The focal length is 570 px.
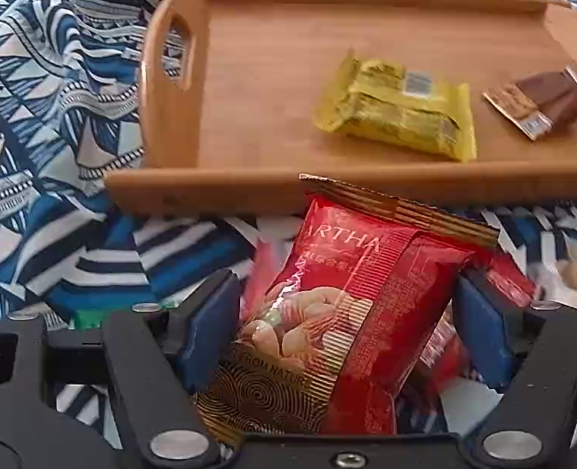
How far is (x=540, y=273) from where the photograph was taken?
0.841 feet

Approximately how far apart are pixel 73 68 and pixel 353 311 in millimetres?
251

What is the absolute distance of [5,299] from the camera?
22.7cm

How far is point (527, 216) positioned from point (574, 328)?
0.214 metres

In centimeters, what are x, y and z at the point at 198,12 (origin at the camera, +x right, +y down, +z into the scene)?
(-7.0, -16.4, 40.0)

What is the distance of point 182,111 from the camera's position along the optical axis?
12.12 inches

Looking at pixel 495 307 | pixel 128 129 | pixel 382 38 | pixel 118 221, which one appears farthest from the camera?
pixel 382 38

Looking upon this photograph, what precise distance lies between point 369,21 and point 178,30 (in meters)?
0.153

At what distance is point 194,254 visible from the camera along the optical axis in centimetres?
25.9

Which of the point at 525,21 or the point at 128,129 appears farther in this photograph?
the point at 525,21

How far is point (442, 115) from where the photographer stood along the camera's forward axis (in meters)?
0.312

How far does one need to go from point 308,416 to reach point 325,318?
0.081ft

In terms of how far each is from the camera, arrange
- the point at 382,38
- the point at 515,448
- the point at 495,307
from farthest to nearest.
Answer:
the point at 382,38 → the point at 495,307 → the point at 515,448

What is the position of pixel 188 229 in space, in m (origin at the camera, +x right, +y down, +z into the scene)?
(-0.048, -0.002, 0.269)

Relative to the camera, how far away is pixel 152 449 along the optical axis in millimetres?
65

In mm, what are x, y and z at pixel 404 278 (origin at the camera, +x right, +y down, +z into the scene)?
(29, 11, 140)

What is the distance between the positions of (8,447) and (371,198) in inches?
4.67

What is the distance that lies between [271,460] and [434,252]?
9.0 cm

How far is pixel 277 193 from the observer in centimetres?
26.8

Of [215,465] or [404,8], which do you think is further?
[404,8]

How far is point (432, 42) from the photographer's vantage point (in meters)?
0.406

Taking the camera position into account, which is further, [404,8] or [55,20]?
[404,8]

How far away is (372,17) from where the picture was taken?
428mm
